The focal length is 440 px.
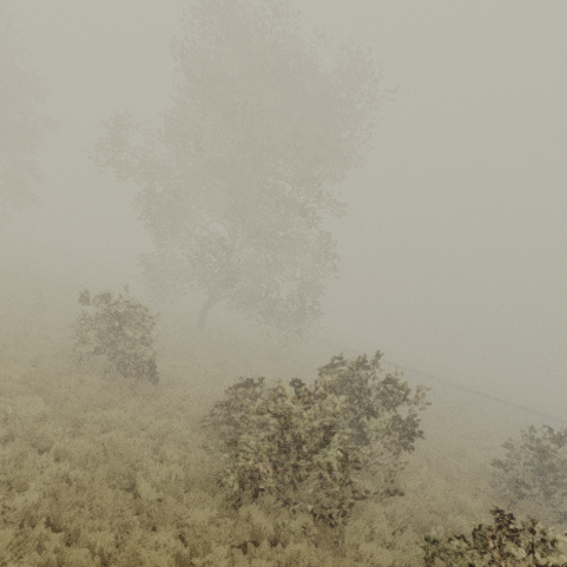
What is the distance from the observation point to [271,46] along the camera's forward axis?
74.6 feet

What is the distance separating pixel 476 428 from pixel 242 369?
13289 millimetres

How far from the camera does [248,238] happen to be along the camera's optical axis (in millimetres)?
23049

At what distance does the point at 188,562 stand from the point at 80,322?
882cm

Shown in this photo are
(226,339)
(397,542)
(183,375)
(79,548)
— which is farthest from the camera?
(226,339)

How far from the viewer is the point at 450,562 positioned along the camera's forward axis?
6502 mm

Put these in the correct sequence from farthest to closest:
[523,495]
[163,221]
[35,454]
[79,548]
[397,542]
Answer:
[163,221]
[523,495]
[397,542]
[35,454]
[79,548]

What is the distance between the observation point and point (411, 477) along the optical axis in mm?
12385

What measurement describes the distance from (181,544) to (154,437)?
183 inches

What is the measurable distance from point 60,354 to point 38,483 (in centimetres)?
857

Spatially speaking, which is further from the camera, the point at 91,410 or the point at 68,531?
the point at 91,410

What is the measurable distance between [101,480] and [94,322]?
248 inches

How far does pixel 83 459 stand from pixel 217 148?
2027 cm

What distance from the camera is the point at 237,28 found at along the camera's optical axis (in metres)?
21.5

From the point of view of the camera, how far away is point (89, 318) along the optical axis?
48.9 feet

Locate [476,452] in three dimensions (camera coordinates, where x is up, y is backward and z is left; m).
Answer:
(-7.09, -17.52, -8.04)

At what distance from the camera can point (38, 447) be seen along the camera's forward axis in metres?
9.16

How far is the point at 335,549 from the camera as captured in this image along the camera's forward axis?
8.35 metres

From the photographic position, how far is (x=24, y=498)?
673 cm

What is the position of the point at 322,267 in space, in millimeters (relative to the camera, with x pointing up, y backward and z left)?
(909, -29199, -2643)

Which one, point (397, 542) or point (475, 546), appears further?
point (397, 542)

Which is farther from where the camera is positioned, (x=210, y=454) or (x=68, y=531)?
(x=210, y=454)
